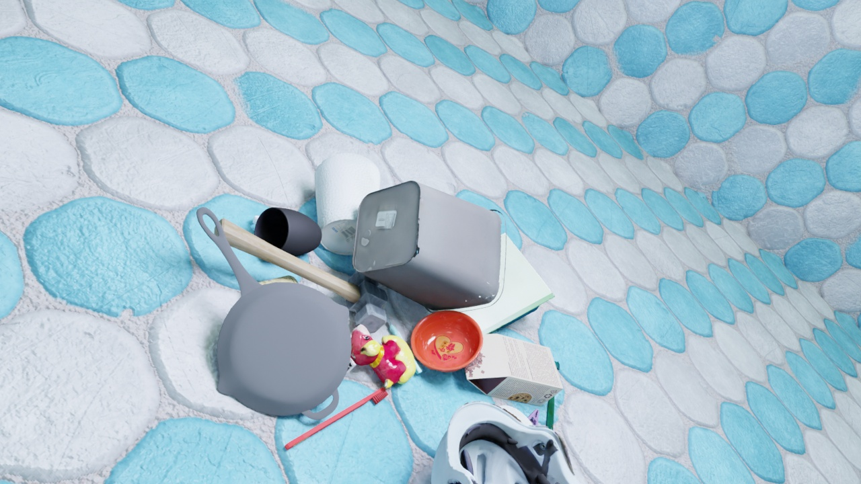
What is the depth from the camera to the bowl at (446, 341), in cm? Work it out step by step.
Edges: (410, 341), (483, 341)
Physical size across the line of sight ≈ 13.2 cm
Size in pixels = 483 − 410 = 73 px
Focal length ≈ 620 px
Distance from the camera = focal length × physical size / size in pixels = 620 × 13.2 / 73 = 112.1 cm
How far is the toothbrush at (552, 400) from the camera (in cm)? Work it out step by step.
Edges: (556, 361), (548, 428)
Physical size across the line of sight ≈ 13.7 cm
Size in pixels = √((556 − 548)² + (428 − 361)²) = 67 px
Distance from the camera = focal length × physical size / size in pixels = 620 × 13.7 / 67 = 126.8 cm
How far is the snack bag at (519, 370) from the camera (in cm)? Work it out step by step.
Edges: (466, 366), (561, 390)
Physical size across the line of sight ≈ 18.7 cm
Size in pixels = √((561 − 466)² + (390 − 366)²) = 98 px
Distance from the camera = focal length × physical size / size in pixels = 620 × 18.7 / 98 = 118.3 cm
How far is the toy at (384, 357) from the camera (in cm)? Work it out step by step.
Edges: (353, 329), (410, 378)
Physical size across the line of sight ≈ 12.5 cm
Size in pixels = √((410 − 353)² + (378 − 329)²) = 75 px
Distance from the camera = focal length × physical size / size in pixels = 620 × 12.5 / 75 = 103.3 cm
